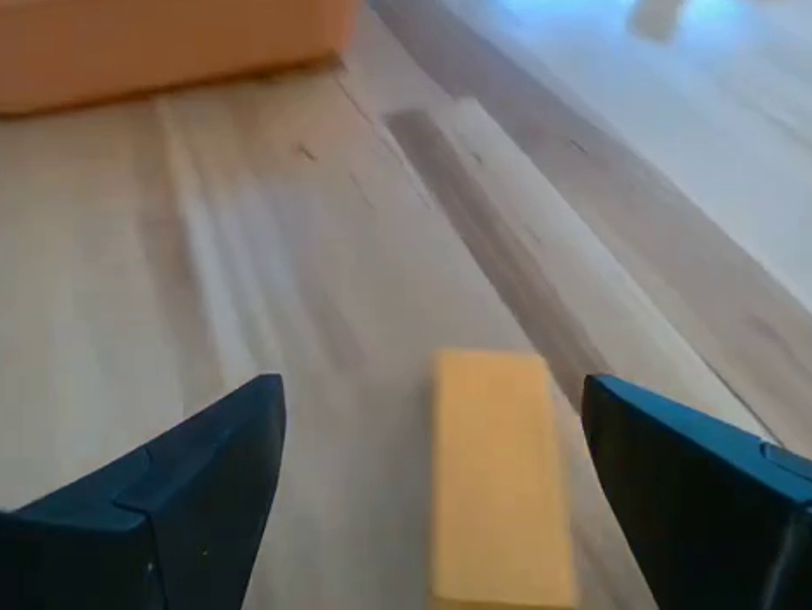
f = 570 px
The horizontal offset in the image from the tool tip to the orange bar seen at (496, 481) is 1.3 centimeters right.
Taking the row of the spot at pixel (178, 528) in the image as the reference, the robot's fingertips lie above it.
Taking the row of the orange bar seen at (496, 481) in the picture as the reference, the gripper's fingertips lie above it.
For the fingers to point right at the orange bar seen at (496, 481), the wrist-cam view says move down.
